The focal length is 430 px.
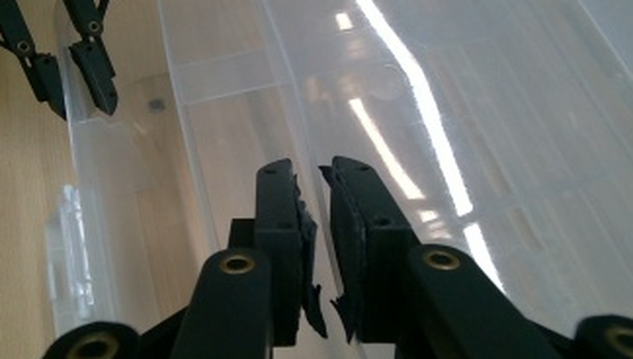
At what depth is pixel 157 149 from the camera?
301 mm

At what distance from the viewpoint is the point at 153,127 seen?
30.7 centimetres

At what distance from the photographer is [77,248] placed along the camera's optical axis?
0.588ft

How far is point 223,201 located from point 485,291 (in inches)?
9.73

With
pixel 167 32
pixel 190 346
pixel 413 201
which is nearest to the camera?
pixel 190 346

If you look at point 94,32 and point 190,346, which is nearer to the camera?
point 190,346

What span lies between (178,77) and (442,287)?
0.995ft

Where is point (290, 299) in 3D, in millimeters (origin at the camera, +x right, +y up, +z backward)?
(-5, -22, -80)

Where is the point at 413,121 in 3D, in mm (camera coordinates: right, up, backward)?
(72, 44, -326)

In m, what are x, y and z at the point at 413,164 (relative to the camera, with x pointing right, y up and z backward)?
(0.069, 0.011, -0.314)

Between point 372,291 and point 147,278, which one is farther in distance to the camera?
point 147,278

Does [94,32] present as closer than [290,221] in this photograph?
No

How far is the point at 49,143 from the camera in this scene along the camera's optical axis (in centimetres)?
29.2

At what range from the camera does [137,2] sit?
1.139 feet

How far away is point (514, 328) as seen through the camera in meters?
0.059

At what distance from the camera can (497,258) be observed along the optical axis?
0.968 ft

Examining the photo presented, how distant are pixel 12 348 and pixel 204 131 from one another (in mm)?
184

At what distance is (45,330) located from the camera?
9.79 inches

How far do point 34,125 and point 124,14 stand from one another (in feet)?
0.393

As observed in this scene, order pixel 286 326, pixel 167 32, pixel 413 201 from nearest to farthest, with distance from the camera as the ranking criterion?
1. pixel 286 326
2. pixel 413 201
3. pixel 167 32

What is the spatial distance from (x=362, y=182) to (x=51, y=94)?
0.617ft

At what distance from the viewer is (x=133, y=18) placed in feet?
1.119

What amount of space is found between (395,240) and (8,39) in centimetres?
20.4
